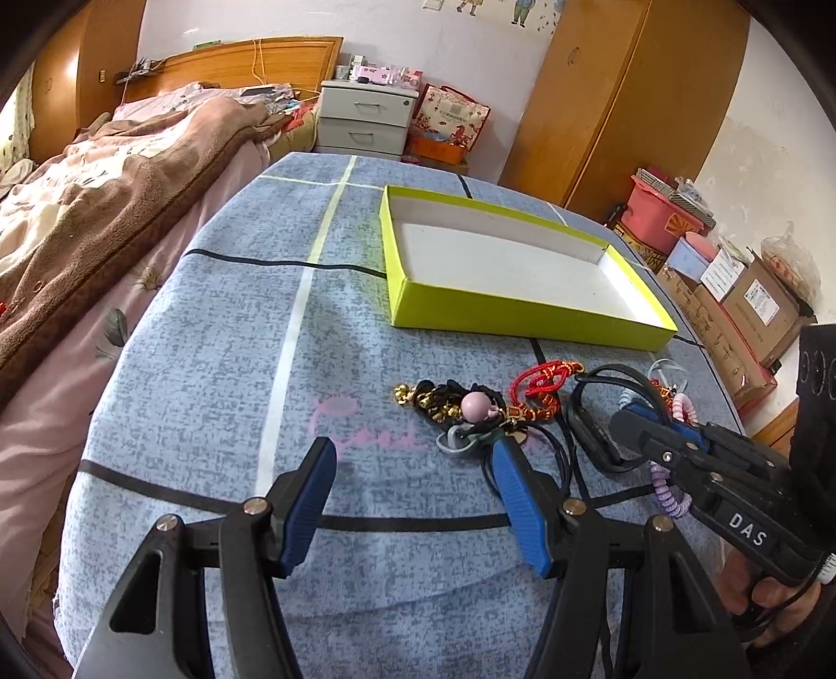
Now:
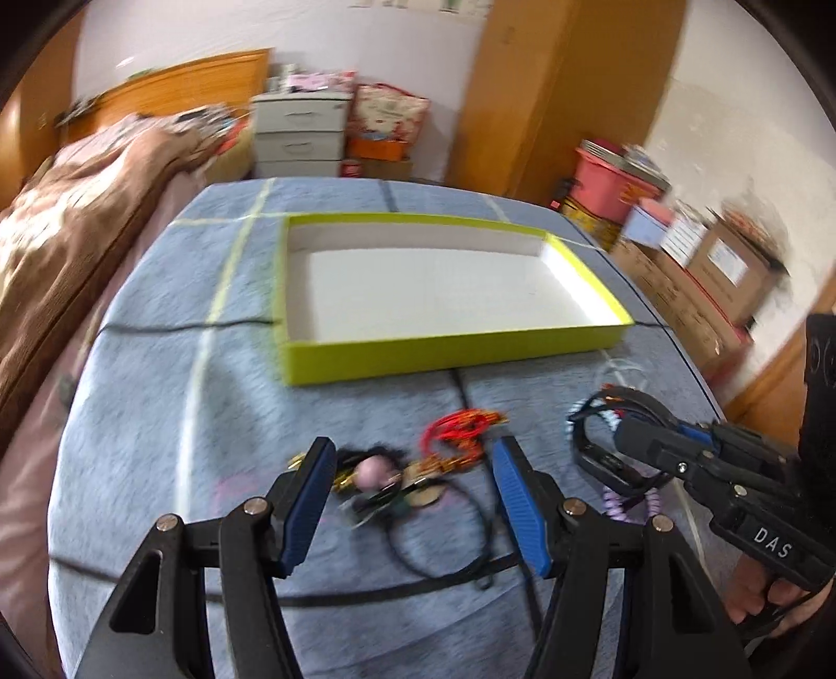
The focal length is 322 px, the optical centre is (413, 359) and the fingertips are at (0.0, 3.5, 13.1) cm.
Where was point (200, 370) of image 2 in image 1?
[302, 299]
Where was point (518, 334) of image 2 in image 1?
[587, 315]
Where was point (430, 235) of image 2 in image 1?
[509, 227]
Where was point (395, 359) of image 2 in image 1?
[489, 317]
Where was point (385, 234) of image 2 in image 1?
[468, 219]
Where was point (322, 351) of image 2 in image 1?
[435, 292]
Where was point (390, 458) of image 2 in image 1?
[489, 396]
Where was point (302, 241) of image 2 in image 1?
[396, 211]
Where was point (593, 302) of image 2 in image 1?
[643, 309]
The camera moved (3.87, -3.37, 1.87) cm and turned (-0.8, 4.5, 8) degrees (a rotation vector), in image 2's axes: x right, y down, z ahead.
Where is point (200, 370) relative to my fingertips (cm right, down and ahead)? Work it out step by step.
Match in image 1: (302, 299)
Lens distortion: too large to triangulate
Depth ≈ 15.8 cm
Right of the camera ≈ -12.4 cm
Down from the camera ≈ 0.6 cm
Offset = (right, down, depth) - fingertips = (-12.4, 0.6, 15.8) - (0.0, 3.5, 13.1) = (-12.4, -2.9, 2.7) cm
If I closed now, would that point be between the fingertips? no
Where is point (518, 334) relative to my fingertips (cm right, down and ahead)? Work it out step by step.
Match in image 1: (587, 315)
Lens distortion: too large to triangulate
Depth ≈ 18.9 cm
Right of the camera ≈ 6.4 cm
Down from the camera ≈ -1.6 cm
Offset = (right, down, depth) - fingertips = (6.4, -1.6, 18.9) - (0.0, 3.5, 13.1) = (6.4, -5.1, 5.8) cm
If I closed now, would that point be between the fingertips? no
